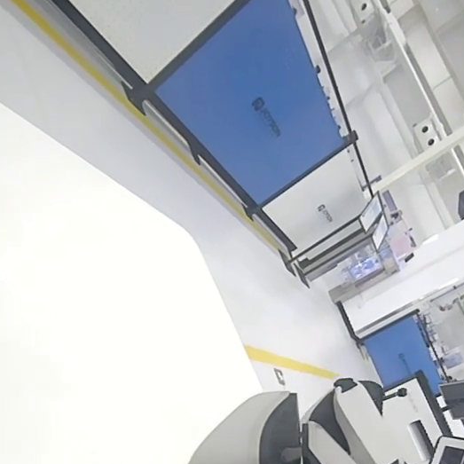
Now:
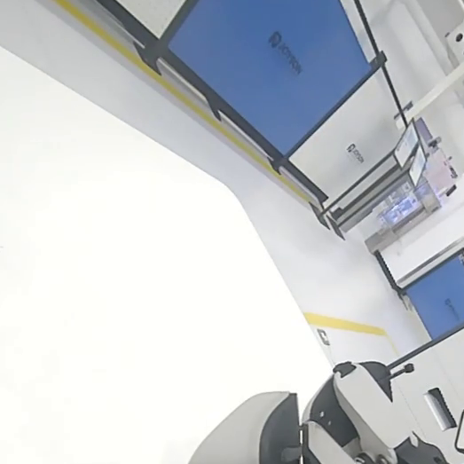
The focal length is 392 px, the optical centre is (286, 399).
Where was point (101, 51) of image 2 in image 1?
[90, 86]
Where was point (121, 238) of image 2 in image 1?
[65, 269]
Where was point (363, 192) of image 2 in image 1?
[330, 247]
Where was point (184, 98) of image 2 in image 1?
[167, 140]
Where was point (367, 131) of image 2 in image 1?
[337, 195]
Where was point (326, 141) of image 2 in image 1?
[298, 198]
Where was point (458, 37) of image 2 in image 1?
[424, 129]
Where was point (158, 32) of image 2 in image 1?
[147, 78]
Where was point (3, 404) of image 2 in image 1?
out of view
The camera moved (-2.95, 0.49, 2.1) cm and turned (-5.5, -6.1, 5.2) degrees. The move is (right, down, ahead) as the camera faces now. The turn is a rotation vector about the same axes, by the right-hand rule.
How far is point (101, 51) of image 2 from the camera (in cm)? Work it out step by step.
Same point in image 1: (90, 86)
Lens distortion: small
Without the rotation = (90, 86) rotated by (5.5, 6.1, -5.2) degrees = (97, 57)
Shift in y = 57 − 51 = 6 px, too small to triangulate
Estimated depth ≈ 181.6 cm
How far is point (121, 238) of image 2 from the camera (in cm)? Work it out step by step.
Same point in image 1: (65, 269)
Lens distortion: small
Without the rotation = (65, 269) rotated by (5.5, 6.1, -5.2) degrees = (99, 253)
Shift in x = 99 − 121 = -22 px
Pixels from centre = 99 − 286 = -187 px
Depth = (focal length × move right − pixels from centre × move ahead) / shift = (392 × (-2.95) − (-187) × 2.1) / (-22) = (-1156.4 − (-392.7)) / (-22) = -763.7 / (-22) = 34.7 cm
